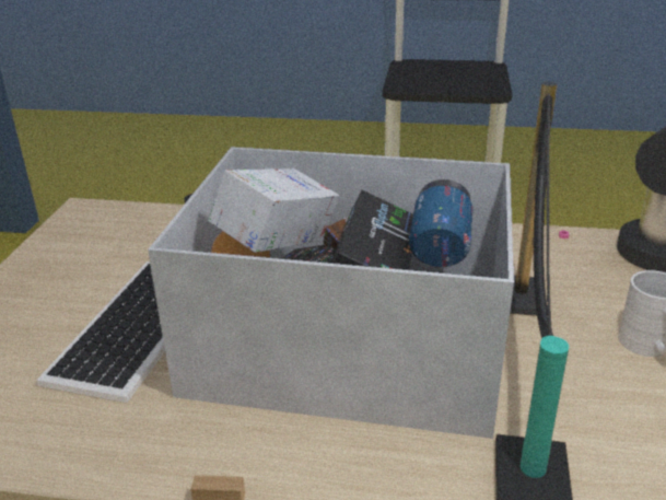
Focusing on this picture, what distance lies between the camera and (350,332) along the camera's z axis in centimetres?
80.4

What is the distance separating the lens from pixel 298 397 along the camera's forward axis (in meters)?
0.871

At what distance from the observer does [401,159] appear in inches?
39.59

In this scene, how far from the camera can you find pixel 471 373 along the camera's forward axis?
0.801 m

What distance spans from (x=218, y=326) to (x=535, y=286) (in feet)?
1.240

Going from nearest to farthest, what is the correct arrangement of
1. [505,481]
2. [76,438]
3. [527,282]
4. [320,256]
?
[505,481], [76,438], [320,256], [527,282]

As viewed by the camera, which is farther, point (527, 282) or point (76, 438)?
point (527, 282)

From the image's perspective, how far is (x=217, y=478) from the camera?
766mm

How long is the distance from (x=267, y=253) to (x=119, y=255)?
423 mm

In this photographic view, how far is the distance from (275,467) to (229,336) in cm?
15.9

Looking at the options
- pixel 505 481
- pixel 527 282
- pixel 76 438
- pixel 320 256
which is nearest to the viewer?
pixel 505 481

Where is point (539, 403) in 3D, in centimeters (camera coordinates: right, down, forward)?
(20.8, 15.4, 72.3)

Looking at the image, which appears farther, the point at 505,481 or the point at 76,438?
the point at 76,438

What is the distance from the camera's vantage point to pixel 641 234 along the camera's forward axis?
116.7cm

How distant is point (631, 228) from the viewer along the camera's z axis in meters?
1.198

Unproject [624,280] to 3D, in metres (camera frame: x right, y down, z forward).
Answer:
(0.458, 0.048, 1.126)

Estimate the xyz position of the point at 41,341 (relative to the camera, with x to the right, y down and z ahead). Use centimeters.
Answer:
(-41.7, 13.1, 101.8)

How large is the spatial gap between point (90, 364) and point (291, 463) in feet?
1.039

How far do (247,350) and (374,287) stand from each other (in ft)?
0.607

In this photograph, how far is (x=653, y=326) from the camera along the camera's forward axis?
0.942 metres

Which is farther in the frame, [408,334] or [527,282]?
[527,282]

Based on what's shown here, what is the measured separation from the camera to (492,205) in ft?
3.328

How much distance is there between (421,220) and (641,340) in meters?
0.350
